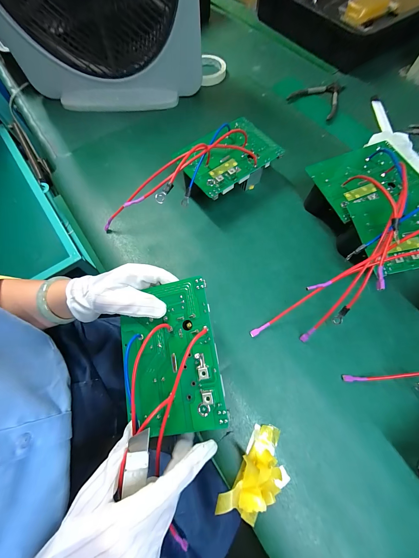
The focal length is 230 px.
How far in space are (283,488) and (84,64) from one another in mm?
755

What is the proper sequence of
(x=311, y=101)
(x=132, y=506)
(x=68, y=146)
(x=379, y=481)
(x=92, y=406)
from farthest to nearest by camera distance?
1. (x=311, y=101)
2. (x=68, y=146)
3. (x=92, y=406)
4. (x=379, y=481)
5. (x=132, y=506)

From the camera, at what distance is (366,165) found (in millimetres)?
368

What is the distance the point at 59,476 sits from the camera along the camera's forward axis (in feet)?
0.826

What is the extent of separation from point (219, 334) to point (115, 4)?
1.797 ft

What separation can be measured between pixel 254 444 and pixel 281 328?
0.146 metres

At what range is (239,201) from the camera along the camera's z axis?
0.413 meters

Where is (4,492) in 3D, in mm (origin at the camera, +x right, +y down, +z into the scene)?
(-183, 191, 204)

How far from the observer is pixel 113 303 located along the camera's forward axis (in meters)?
0.261

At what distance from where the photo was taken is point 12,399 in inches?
8.95

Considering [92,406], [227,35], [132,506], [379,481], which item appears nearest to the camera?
[132,506]

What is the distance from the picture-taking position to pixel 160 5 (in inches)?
15.20

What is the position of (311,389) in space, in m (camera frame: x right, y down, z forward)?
(0.133, 0.144, 0.297)

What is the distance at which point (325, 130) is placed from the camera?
0.474 meters

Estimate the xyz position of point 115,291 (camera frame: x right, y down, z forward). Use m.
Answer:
(-0.111, 0.015, 0.270)

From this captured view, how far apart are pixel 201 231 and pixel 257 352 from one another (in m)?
0.212

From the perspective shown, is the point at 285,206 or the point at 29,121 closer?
the point at 285,206

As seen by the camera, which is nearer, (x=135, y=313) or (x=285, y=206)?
(x=135, y=313)

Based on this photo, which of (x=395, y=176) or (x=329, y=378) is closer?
(x=329, y=378)

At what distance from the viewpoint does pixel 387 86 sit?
0.546 meters

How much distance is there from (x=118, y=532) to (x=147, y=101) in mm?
666

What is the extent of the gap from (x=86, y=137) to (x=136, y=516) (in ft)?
1.953

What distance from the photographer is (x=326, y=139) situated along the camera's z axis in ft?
1.523
